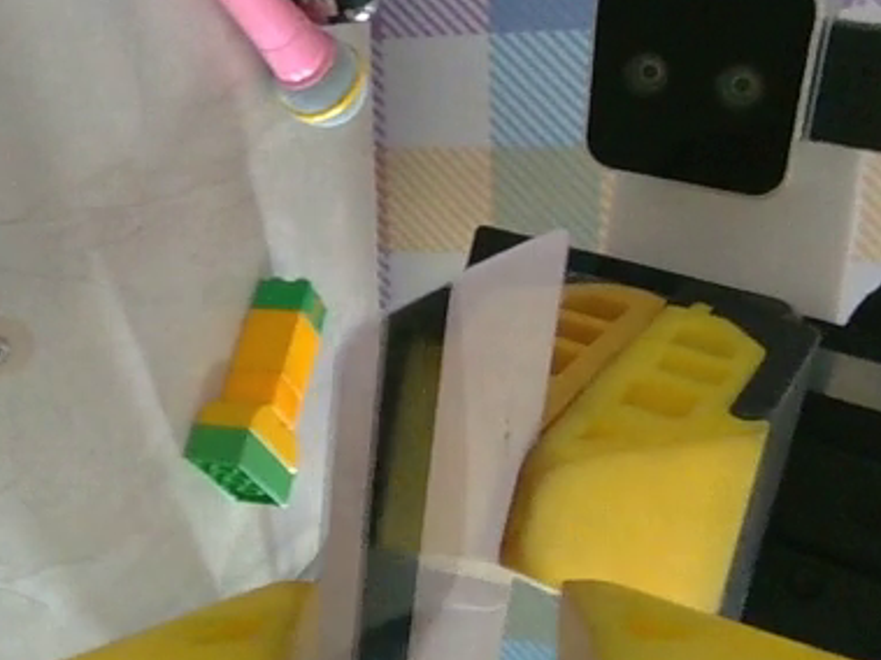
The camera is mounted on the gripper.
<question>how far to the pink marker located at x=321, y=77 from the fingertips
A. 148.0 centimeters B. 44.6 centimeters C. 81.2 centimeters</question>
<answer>B.</answer>
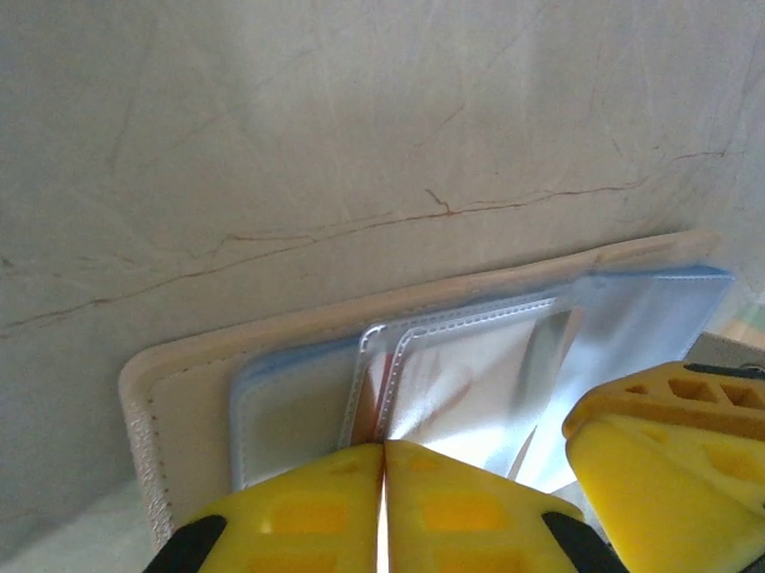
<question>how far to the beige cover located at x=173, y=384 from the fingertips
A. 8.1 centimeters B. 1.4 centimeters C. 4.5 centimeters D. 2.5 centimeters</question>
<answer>C.</answer>
